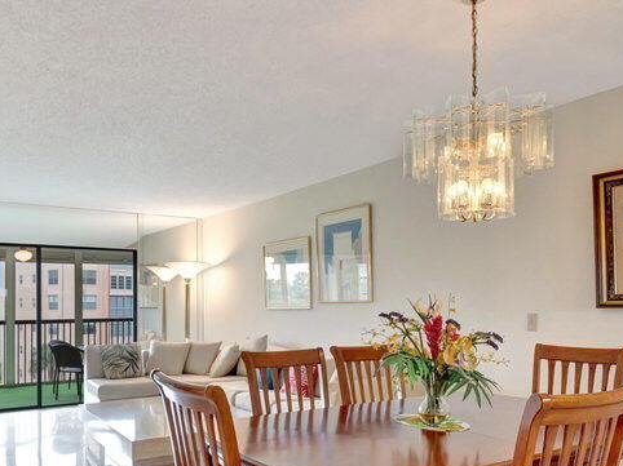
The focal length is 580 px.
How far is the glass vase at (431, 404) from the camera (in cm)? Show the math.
Edge pixels: (433, 377), (433, 425)
Physical span ≈ 18.1 cm
Apparent span = 425 − 377 = 48 px
Depth = focal length × physical span ÷ apparent span = 580 × 18.1 ÷ 48 = 218.7 cm
